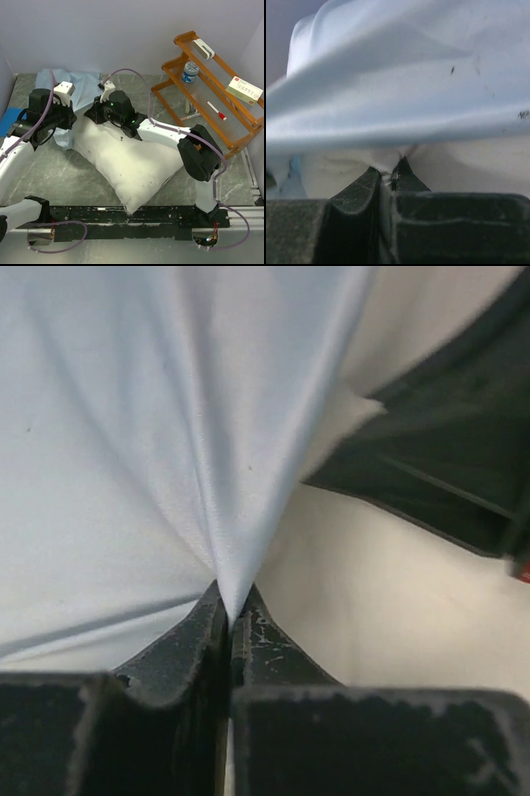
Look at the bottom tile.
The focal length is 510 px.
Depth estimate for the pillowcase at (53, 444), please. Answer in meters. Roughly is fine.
0.22 m
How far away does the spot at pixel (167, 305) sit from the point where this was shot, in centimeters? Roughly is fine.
20 cm
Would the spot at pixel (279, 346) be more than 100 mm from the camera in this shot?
Yes
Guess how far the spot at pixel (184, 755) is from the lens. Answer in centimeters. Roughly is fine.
5 cm
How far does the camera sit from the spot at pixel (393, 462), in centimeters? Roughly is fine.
17 cm
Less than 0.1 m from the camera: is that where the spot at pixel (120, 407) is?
No
